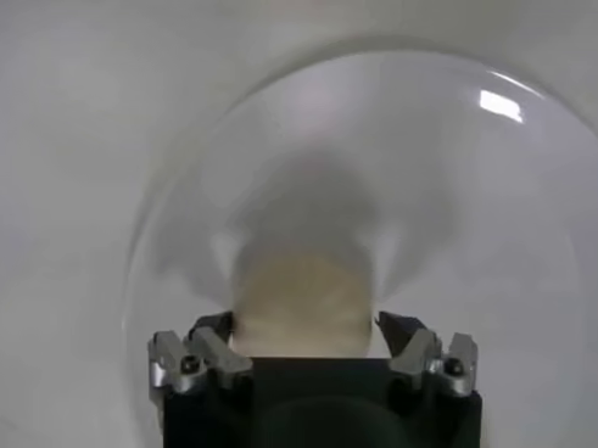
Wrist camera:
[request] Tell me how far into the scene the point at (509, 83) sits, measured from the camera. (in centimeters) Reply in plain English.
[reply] The z-distance from the camera to the point at (509, 83) is 23 centimeters.
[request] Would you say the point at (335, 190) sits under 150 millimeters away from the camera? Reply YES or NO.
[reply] NO
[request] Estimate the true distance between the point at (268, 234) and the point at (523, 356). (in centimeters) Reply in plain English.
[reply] The distance of the point at (268, 234) from the point at (523, 356) is about 17 centimeters.
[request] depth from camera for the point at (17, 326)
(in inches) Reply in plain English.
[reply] The depth of the point at (17, 326) is 9 inches.
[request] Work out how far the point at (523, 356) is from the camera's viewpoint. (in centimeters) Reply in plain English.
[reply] Measured from the camera, the point at (523, 356) is 24 centimeters away.
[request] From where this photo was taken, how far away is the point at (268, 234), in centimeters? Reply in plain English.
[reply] Relative to the camera, the point at (268, 234) sits at a depth of 23 centimeters.
